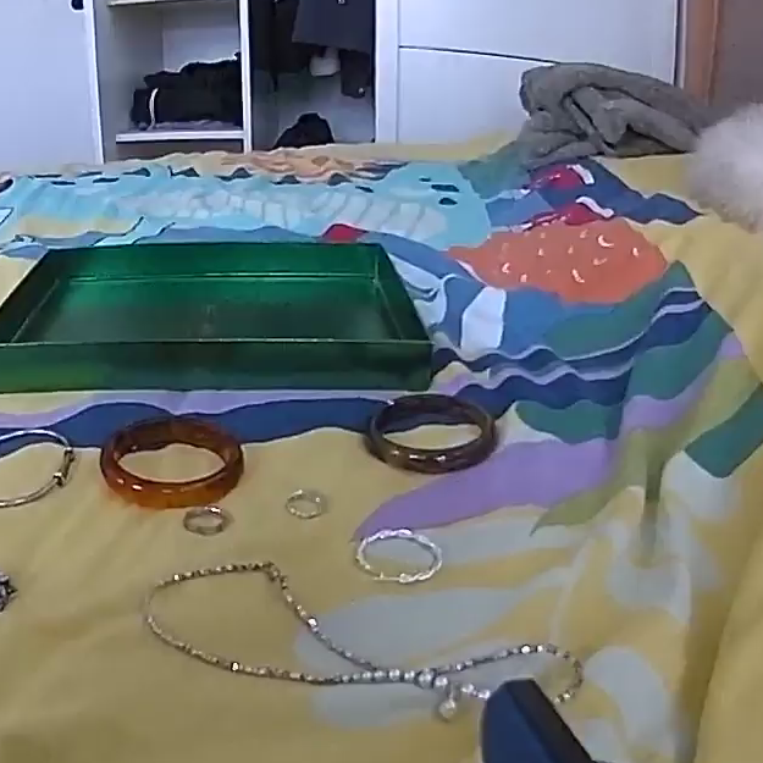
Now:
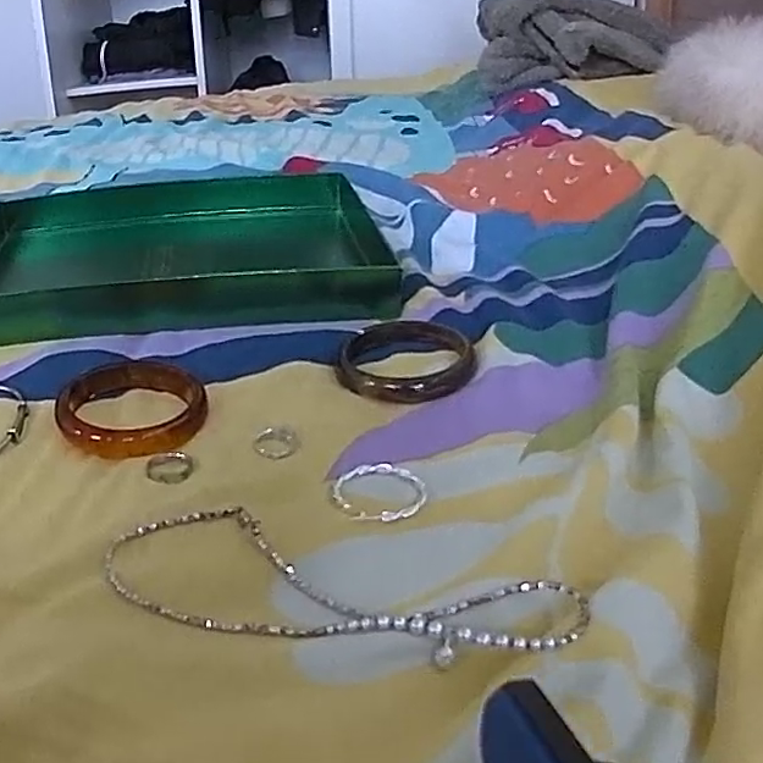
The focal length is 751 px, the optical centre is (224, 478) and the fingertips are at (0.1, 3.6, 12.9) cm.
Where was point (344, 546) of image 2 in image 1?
[363, 604]
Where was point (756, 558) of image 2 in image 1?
[740, 634]
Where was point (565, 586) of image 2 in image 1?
[562, 651]
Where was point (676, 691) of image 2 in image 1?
[658, 752]
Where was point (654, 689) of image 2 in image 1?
[638, 748]
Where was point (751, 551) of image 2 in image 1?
[736, 627]
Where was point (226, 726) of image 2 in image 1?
[247, 761]
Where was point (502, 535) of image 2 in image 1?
[509, 601]
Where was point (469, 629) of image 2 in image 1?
[472, 685]
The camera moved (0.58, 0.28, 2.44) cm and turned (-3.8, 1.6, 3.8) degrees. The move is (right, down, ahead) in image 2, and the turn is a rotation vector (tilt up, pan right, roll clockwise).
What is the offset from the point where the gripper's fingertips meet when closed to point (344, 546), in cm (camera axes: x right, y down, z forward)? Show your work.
Same point in image 1: (363, 604)
Lens distortion: small
Corrected for the turn = (363, 604) rotated by (3.8, -1.6, -3.8) degrees = (347, 544)
Parallax in x = 347 - 344 = 3 px, too small to triangulate
Depth by eye ≈ 27.9 cm
Right of the camera = (x - centre x) · depth / focal length = (344 - 224) · 27.9 / 751 = 4.5 cm
Down from the camera = (y - centre y) · depth / focal length = (546 - 478) · 27.9 / 751 = 2.5 cm
From the fingertips = (right, down, depth) - fingertips = (4.5, 2.5, 27.9) - (0.1, 3.6, 12.9) = (4.4, -1.1, 15.0) cm
Would closing now pinch that exact spot? no
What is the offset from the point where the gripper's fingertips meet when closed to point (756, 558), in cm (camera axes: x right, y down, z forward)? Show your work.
Same point in image 1: (740, 634)
Lens distortion: too large to triangulate
Depth by eye ≈ 20.5 cm
Right of the camera ≈ 17.9 cm
Down from the camera ≈ 2.7 cm
From the fingertips = (right, down, depth) - fingertips = (17.9, 2.7, 20.5) - (0.1, 3.6, 12.9) = (17.8, -0.9, 7.6) cm
Would closing now pinch that exact spot? no
